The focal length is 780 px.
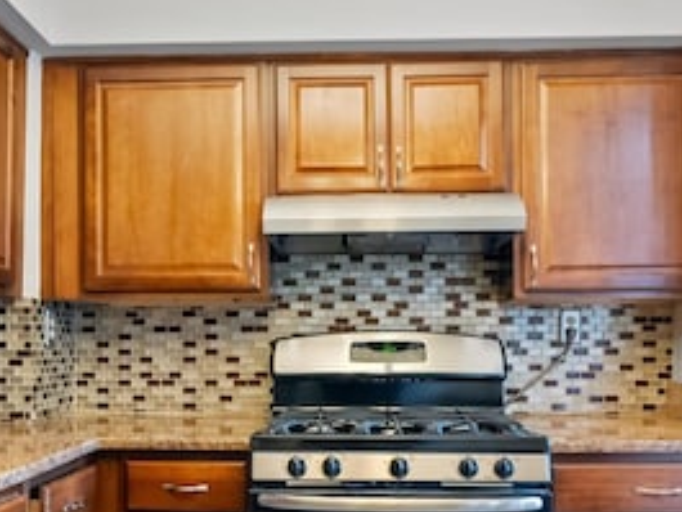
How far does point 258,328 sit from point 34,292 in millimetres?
754

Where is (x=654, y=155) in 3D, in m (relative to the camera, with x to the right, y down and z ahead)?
(0.98, -0.30, 2.55)

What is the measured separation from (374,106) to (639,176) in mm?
860

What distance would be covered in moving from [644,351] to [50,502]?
204 cm

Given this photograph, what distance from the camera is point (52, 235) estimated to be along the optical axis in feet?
8.27

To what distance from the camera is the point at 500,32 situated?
8.23 ft

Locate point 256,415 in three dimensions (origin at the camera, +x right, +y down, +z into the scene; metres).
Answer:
(-0.30, 0.56, 2.66)

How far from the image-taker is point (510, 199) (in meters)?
2.43

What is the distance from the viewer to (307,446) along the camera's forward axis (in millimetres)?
1994

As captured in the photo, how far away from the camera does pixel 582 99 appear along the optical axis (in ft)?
8.46

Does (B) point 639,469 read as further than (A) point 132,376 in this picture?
No

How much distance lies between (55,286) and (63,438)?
635 millimetres

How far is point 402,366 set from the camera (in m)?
2.57

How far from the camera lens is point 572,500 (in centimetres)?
209

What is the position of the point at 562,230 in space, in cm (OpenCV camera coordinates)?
(69, -7, 252)

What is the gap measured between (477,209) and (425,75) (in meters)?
0.49

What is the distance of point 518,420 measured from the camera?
2547 millimetres

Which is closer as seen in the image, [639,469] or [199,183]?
[639,469]

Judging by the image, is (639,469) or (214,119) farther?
(214,119)

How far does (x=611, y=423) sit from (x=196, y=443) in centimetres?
133

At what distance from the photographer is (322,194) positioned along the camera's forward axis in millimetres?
2533
